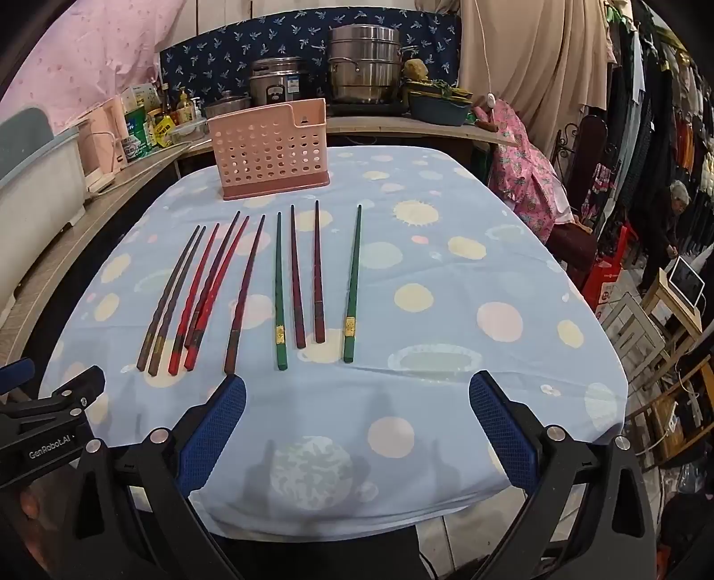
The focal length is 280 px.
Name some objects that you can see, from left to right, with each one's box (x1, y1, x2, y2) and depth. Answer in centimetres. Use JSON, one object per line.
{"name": "brown chopstick", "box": [137, 226, 200, 372], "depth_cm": 20.1}
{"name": "brown chopstick", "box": [148, 226, 206, 377], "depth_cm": 19.5}
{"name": "dark red chopstick", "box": [169, 223, 220, 376], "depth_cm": 20.5}
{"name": "yellow bottle", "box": [176, 88, 195, 124], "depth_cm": 78.0}
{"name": "dark red chopstick", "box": [184, 216, 249, 371], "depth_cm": 22.4}
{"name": "pink plastic basket", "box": [208, 99, 329, 200], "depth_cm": 37.0}
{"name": "brown chopstick", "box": [224, 214, 266, 375], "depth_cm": 19.7}
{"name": "silver rice cooker", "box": [249, 57, 310, 106], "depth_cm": 73.5}
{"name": "green chopstick", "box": [275, 212, 288, 371], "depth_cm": 21.1}
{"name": "dark red chopstick", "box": [291, 205, 306, 349], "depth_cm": 23.7}
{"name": "dark red chopstick", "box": [313, 200, 325, 343], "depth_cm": 22.1}
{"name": "green chopstick", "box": [343, 205, 362, 364], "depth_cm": 22.4}

